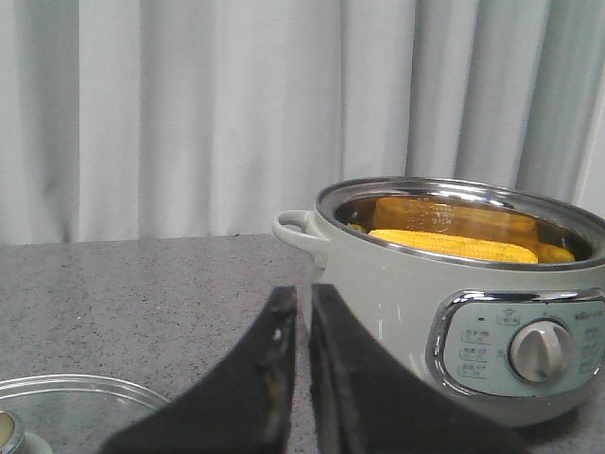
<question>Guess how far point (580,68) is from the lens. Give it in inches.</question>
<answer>31.0 in</answer>
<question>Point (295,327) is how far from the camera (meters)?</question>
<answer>0.089 m</answer>
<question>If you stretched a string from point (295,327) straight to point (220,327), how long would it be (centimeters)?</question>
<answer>39.5 cm</answer>
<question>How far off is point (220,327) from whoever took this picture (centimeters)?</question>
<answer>46.4 cm</answer>
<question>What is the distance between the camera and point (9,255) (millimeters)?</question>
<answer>594 mm</answer>
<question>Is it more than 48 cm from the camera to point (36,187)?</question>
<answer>yep</answer>
